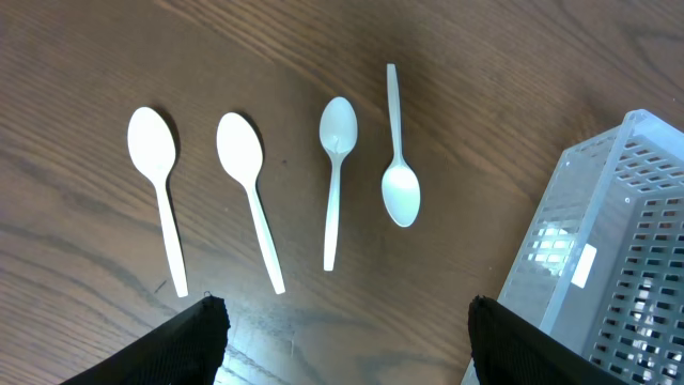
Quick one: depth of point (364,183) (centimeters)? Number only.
34.0

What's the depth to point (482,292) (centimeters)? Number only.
34.4

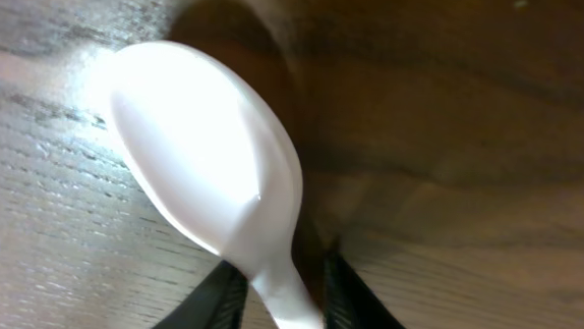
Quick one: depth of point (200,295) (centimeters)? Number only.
7.1

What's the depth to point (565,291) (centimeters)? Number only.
10.3

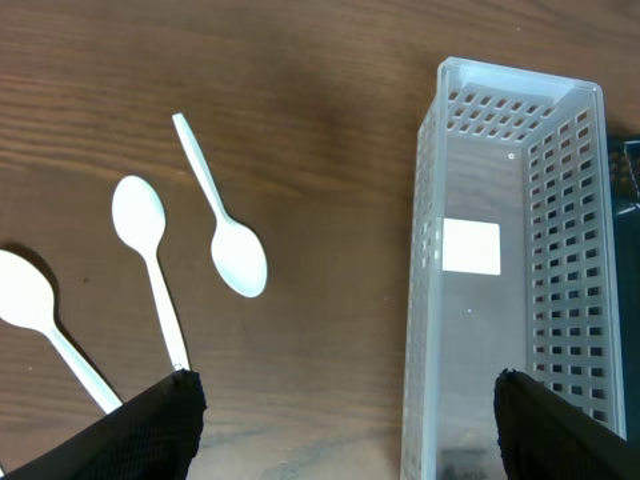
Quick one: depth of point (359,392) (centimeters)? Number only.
33.3

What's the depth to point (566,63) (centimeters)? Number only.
42.4

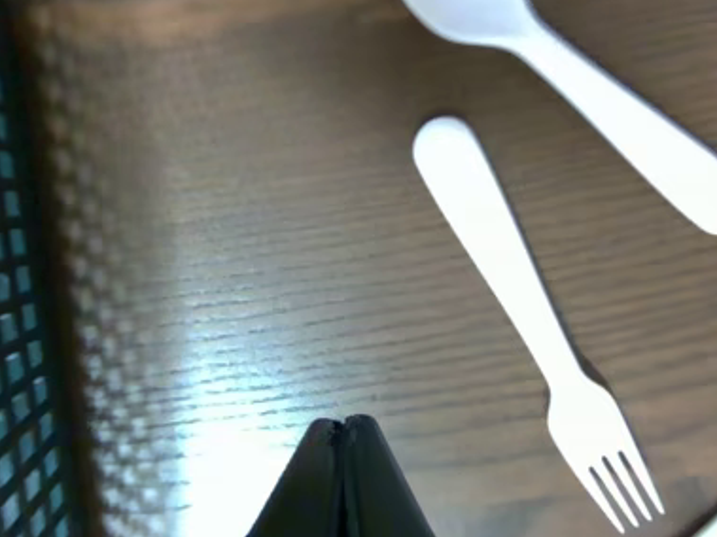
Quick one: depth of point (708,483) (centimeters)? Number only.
23.9

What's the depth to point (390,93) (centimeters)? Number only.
21.3

